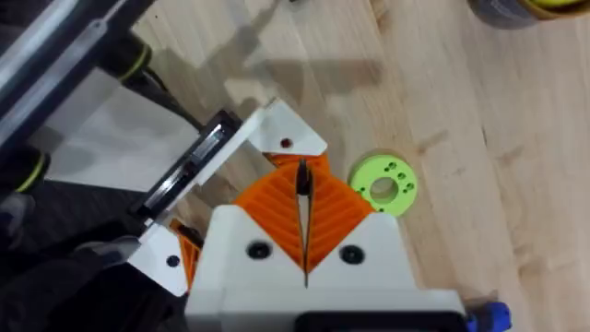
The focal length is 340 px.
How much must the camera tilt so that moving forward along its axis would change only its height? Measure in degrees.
18°
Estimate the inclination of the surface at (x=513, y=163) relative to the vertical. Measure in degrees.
90°
